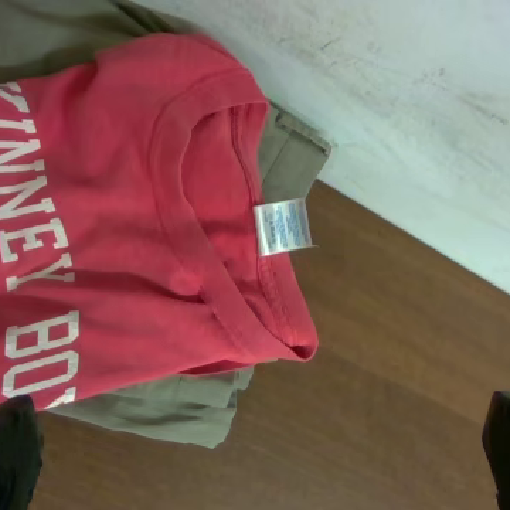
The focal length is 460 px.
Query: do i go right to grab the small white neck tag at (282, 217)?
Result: yes
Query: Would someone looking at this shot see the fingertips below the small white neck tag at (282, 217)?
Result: yes
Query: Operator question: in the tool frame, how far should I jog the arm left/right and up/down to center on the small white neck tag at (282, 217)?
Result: right 11 millimeters / down 41 millimeters
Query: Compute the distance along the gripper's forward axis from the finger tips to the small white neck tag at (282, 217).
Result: 220 millimeters
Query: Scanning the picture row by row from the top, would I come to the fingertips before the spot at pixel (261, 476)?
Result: yes
